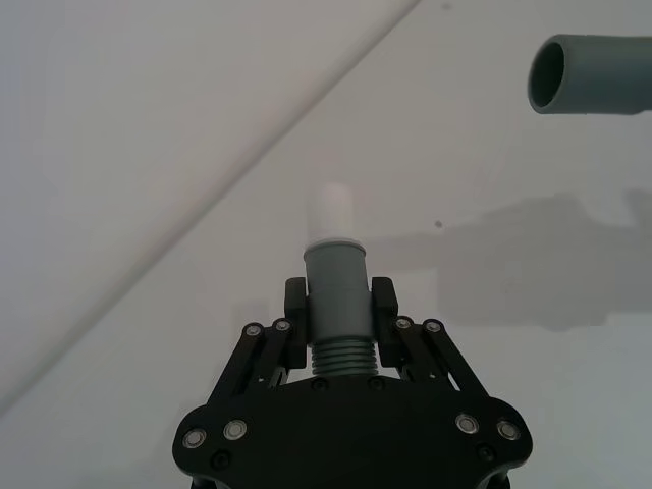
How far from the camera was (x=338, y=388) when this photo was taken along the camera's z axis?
10.2cm

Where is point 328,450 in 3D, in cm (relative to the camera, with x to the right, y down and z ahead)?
(0.1, 4.3, 8.4)

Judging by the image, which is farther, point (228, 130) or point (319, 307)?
point (228, 130)

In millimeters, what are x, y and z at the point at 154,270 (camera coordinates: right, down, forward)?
(-96, 14, 225)

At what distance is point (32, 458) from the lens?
6.93 inches

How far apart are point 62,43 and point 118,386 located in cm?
16.8

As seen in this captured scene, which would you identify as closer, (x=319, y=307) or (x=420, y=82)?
(x=319, y=307)

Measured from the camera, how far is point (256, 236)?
23.5cm

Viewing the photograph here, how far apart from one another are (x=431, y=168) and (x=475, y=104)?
74mm

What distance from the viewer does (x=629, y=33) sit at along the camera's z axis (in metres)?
0.328

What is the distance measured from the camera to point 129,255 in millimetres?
230

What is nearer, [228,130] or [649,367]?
[649,367]

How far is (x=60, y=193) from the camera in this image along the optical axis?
21.4cm

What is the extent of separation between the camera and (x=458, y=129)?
0.907ft

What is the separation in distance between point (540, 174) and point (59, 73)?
277 millimetres

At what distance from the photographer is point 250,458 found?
0.272 feet

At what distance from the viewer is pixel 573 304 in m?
0.207

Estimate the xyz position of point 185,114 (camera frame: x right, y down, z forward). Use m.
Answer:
(-0.088, -0.083, 0.252)

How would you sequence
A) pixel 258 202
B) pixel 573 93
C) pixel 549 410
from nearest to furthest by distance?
pixel 573 93
pixel 549 410
pixel 258 202

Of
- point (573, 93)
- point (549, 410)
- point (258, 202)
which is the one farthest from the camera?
point (258, 202)

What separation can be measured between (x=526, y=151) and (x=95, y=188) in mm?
268

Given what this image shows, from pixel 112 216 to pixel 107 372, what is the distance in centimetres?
9.3
